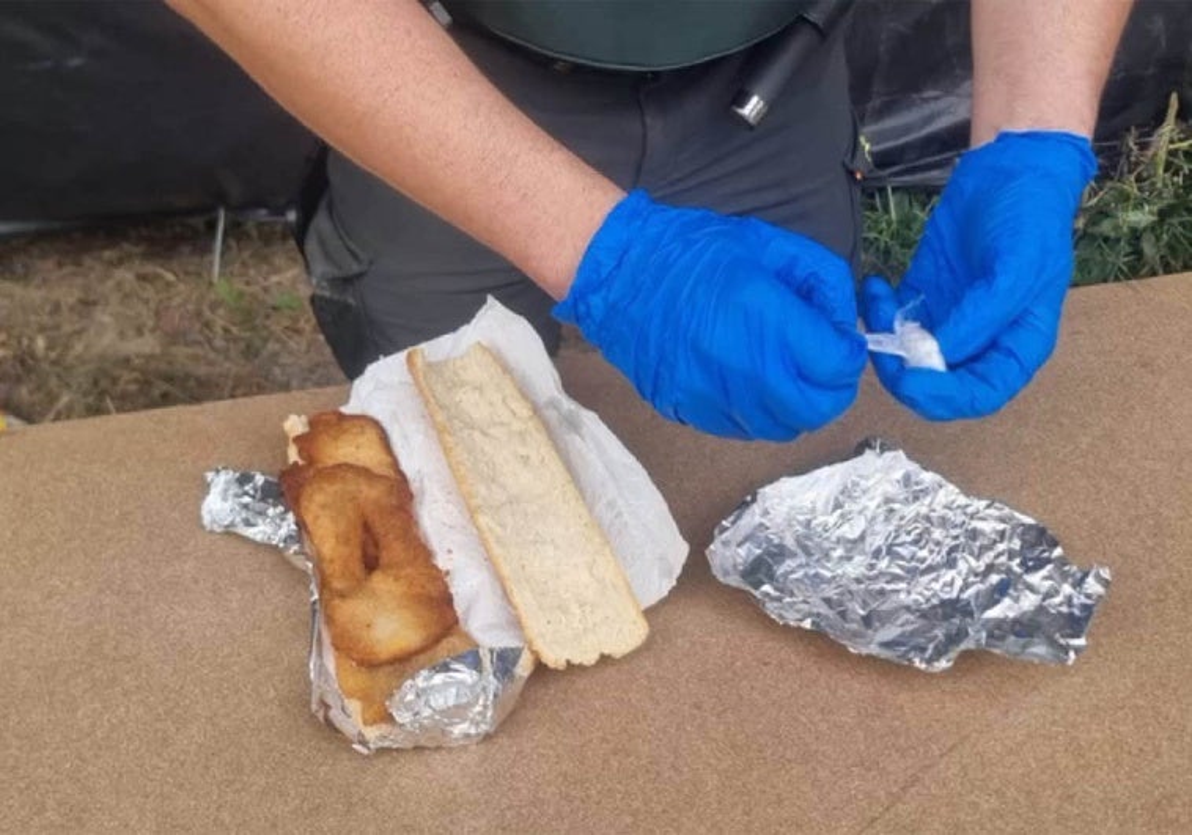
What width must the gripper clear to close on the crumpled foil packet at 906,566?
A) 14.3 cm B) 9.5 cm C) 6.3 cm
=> B)
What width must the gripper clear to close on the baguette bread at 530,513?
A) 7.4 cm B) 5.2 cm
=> B)
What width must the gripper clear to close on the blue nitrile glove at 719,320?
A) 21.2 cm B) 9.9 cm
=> B)
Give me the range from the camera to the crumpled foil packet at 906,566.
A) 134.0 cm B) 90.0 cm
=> B)
